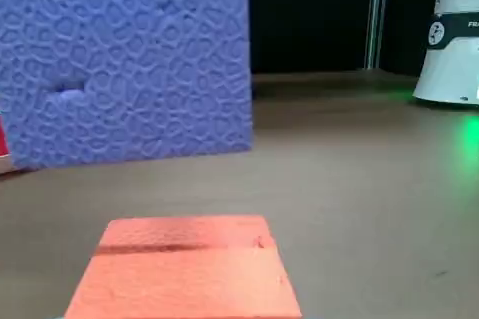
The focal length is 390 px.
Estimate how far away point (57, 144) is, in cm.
8.3
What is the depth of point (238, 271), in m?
0.111
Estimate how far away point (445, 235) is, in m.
0.256
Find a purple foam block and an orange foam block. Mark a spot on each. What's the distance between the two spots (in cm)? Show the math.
Purple foam block: at (115, 23), depth ~ 8.1 cm
Orange foam block: at (182, 316), depth ~ 9.1 cm
Gap across the image ~ 6.6 cm
Depth gap = 9.1 - 8.1 = 1.0 cm
Distance = sqrt(gap across the image**2 + depth gap**2) = sqrt(6.6**2 + 1.0**2) = 6.7 cm
